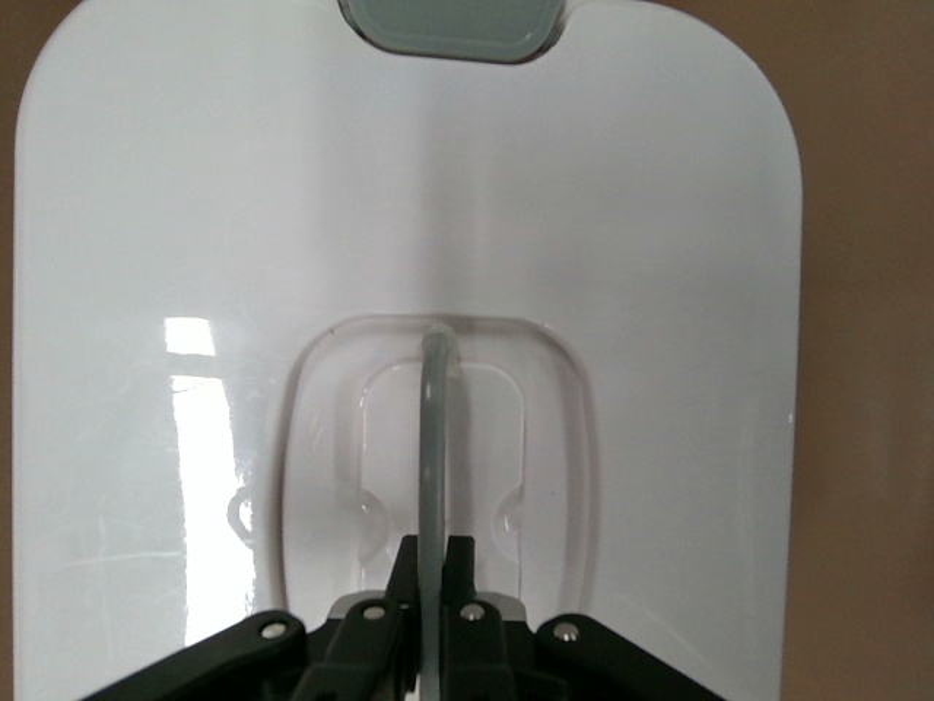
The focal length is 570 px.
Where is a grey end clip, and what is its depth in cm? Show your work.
Location: (450, 27)
Endpoints: (356, 32), (559, 32)
Size in pixels = 559 - 356 = 203 px
Actual size ~ 7.9 cm
Depth = focal length * actual size / size in pixels = 570 * 7.9 / 203 = 22.2 cm
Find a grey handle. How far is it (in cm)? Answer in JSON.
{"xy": [435, 438], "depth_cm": 18.6}
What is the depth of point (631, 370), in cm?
23.4
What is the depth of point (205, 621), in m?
0.216
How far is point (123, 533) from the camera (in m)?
0.210
